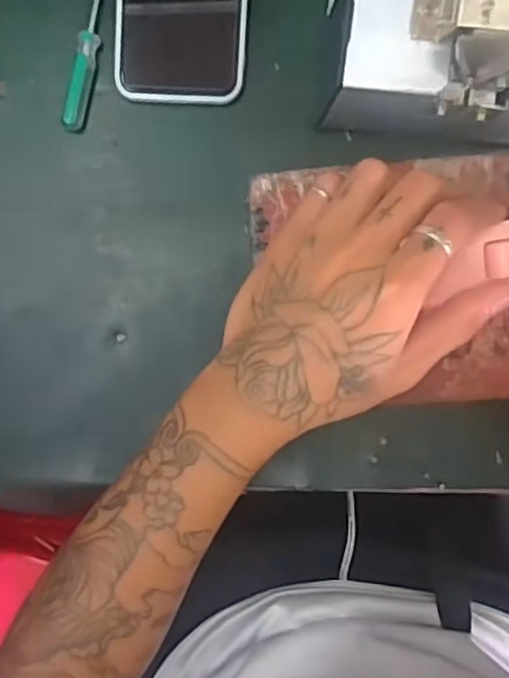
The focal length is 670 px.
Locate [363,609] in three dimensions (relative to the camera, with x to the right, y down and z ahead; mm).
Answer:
(83, 205, 511)

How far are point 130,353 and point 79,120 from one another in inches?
5.56

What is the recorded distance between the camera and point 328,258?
0.326 meters

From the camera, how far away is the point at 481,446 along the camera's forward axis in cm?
42.2

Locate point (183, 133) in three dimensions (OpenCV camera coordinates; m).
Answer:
(-0.042, -0.120, 0.400)

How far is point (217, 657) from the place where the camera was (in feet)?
1.676

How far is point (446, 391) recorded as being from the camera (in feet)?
1.254

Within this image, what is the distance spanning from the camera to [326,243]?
0.328 metres

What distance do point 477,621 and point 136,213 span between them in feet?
1.260

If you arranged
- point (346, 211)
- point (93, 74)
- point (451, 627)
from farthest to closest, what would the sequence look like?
1. point (451, 627)
2. point (93, 74)
3. point (346, 211)

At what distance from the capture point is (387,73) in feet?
1.095

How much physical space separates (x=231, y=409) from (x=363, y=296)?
0.086 meters

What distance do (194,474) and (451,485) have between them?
0.568ft

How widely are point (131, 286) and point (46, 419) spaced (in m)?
0.100

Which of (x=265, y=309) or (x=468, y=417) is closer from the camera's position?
(x=265, y=309)

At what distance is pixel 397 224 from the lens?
0.321 metres

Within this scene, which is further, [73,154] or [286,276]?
[73,154]

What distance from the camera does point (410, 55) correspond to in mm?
333

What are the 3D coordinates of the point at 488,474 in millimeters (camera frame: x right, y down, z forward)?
(142, 84, 423)

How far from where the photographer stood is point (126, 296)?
415 mm

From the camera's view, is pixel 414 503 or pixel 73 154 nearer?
pixel 73 154

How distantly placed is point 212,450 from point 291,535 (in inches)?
12.87

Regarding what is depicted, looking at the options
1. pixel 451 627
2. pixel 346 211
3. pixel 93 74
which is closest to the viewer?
pixel 346 211
